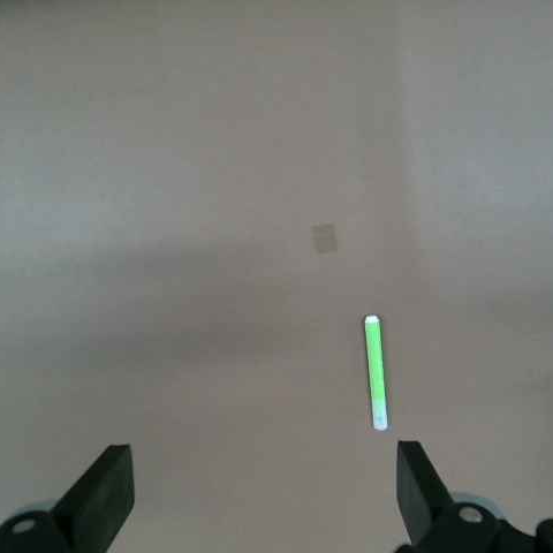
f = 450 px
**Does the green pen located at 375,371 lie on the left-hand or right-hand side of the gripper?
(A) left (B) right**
B

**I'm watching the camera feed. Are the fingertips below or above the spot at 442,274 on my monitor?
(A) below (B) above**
A

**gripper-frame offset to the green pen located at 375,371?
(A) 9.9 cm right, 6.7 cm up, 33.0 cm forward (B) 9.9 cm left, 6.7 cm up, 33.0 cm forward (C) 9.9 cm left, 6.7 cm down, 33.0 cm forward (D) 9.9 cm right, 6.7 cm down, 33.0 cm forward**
D

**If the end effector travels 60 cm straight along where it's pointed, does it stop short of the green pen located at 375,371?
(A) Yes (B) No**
B

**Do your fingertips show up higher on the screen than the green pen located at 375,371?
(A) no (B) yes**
A

